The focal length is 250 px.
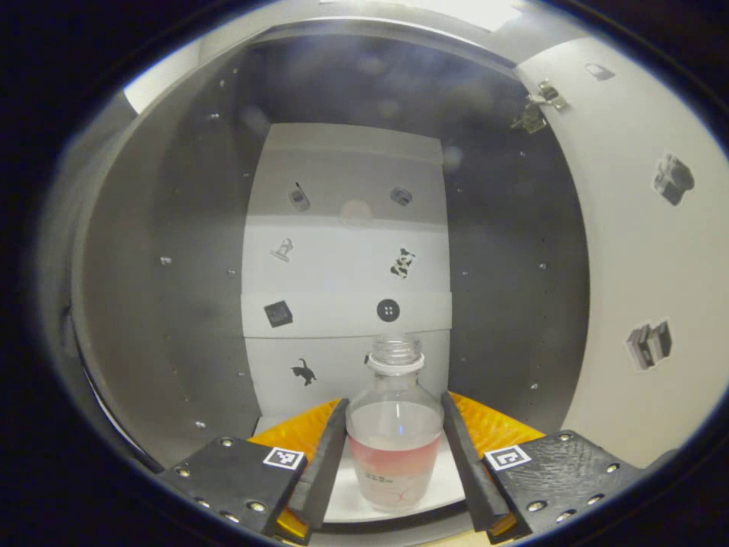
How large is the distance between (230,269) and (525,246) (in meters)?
0.391

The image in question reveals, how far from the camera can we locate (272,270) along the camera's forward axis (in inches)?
14.30

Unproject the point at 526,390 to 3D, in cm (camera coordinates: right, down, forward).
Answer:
(19.5, 16.6, 21.6)

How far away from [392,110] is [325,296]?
39.3cm

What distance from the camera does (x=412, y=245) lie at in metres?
0.413

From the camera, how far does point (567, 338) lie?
0.567ft

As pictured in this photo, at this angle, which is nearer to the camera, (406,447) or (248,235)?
(406,447)

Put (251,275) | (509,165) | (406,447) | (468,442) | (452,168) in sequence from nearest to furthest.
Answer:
(468,442) → (406,447) → (509,165) → (251,275) → (452,168)

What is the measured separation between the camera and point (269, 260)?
36.3cm

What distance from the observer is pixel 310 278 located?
1.227 feet

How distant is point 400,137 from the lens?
430 mm

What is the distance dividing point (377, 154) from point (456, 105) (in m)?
0.187

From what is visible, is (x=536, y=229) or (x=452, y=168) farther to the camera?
(x=452, y=168)

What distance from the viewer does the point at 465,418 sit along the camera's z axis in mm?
96

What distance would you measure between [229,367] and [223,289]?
11.6cm

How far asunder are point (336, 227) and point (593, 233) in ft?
1.165

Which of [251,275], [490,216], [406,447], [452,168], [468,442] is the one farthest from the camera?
[452,168]

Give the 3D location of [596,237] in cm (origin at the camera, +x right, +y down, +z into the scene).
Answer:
(20.8, -3.9, 14.1)

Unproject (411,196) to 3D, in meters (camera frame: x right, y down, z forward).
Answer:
(0.085, -0.163, 0.423)

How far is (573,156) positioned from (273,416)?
23.73 inches

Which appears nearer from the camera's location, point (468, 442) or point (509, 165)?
point (468, 442)

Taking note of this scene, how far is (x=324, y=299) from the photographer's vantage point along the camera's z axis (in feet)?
1.232

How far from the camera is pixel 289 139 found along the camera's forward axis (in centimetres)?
38.4
